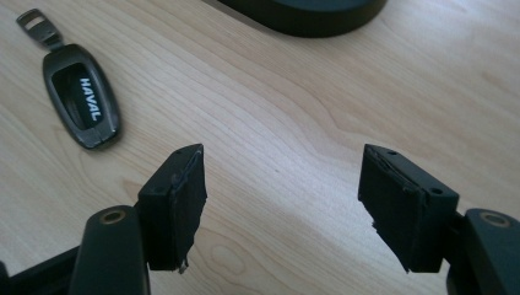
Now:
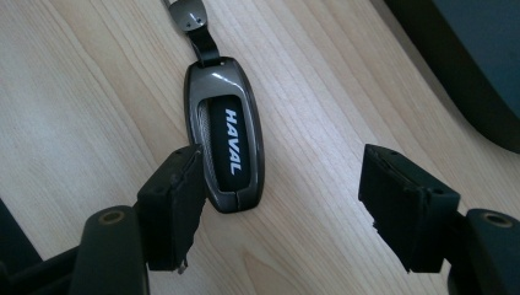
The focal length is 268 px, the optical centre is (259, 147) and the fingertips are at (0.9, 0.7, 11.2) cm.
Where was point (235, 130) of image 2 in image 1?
[90, 90]
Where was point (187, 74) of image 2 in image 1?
[42, 63]
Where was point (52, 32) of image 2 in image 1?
out of view
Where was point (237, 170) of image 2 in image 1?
[97, 116]
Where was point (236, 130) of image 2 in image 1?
[91, 90]
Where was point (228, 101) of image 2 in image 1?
[80, 72]
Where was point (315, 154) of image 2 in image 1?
[163, 90]
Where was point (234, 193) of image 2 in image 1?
[93, 129]
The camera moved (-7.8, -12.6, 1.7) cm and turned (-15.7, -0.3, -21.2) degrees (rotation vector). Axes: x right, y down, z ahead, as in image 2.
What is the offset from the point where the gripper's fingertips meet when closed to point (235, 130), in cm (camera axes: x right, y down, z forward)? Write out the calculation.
In image 1: (90, 90)
Lens distortion: small
Corrected for the turn = (90, 90) rotated by (15.7, 0.3, 21.2) degrees = (119, -60)
Parallax in y = -60 − 130 = -190 px
Pixels from centre = -60 − 147 = -207 px
Depth = (focal length × move down − pixels from centre × move ahead) / parallax = (268 × (-12.6) − (-207) × 1.7) / (-190) = (-3376.8 − (-351.9)) / (-190) = -3024.9 / (-190) = 15.9 cm
Right of the camera = (x − centre x) × depth / focal length = (235 − 259) × 15.9 / 268 = -1.4 cm
Down from the camera = (y − centre y) × depth / focal length = (130 − 147) × 15.9 / 268 = -1.0 cm
Offset = (right, down, depth) − fingertips = (-1.4, -1.0, 15.9) − (0.9, 0.7, 11.2) = (-2.3, -1.7, 4.7) cm
If I closed now, would that point be between the fingertips? no
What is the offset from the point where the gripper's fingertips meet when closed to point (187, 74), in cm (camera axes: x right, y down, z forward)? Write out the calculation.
In image 1: (42, 63)
Lens distortion: small
Corrected for the turn = (42, 63) rotated by (15.7, 0.3, 21.2) degrees = (72, -118)
Parallax in y = -118 − 74 = -192 px
Pixels from centre = -118 − 147 = -265 px
Depth = (focal length × move down − pixels from centre × move ahead) / parallax = (268 × (-12.6) − (-265) × 1.7) / (-192) = (-3376.8 − (-450.5)) / (-192) = -2926.3 / (-192) = 15.2 cm
Right of the camera = (x − centre x) × depth / focal length = (187 − 259) × 15.2 / 268 = -4.1 cm
Down from the camera = (y − centre y) × depth / focal length = (74 − 147) × 15.2 / 268 = -4.1 cm
Offset = (right, down, depth) − fingertips = (-4.1, -4.1, 15.2) − (0.9, 0.7, 11.2) = (-5.0, -4.8, 4.0) cm
If I closed now, would that point be between the fingertips? no
